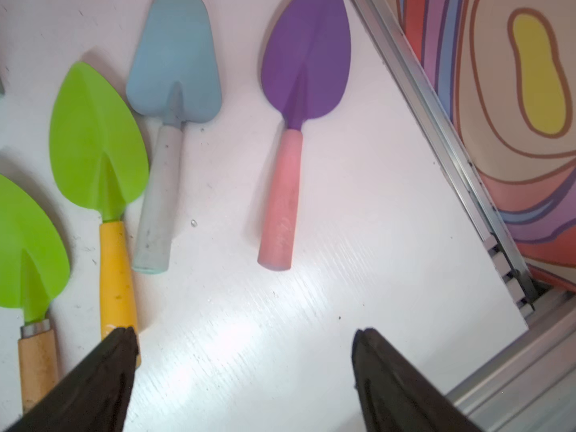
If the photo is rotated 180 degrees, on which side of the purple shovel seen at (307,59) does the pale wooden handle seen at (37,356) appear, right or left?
Right.
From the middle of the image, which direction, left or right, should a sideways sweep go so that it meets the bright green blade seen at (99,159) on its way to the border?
Left.
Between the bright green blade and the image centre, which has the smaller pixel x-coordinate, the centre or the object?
The object.
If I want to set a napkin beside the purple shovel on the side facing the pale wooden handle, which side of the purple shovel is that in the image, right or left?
Left.
